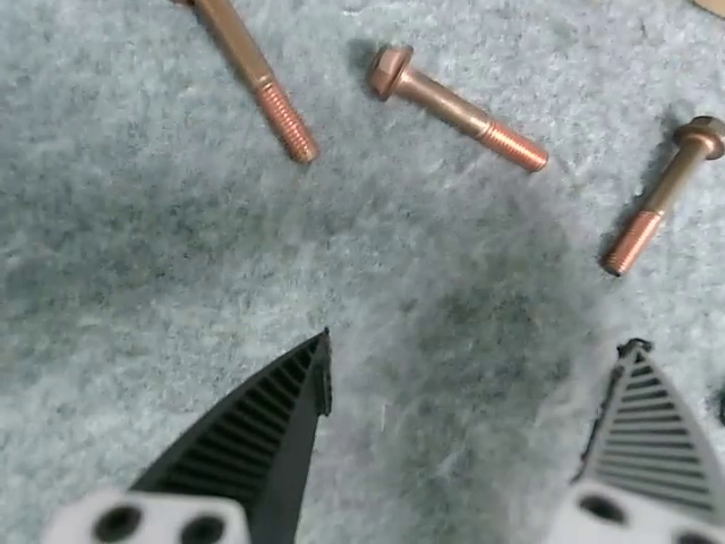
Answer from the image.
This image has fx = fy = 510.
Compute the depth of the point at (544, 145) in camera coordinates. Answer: about 20.0cm
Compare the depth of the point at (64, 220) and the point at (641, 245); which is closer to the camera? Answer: the point at (64, 220)
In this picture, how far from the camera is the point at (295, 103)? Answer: about 17.7cm
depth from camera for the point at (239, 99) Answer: about 17.3cm
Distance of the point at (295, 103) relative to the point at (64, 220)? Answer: about 8.3cm
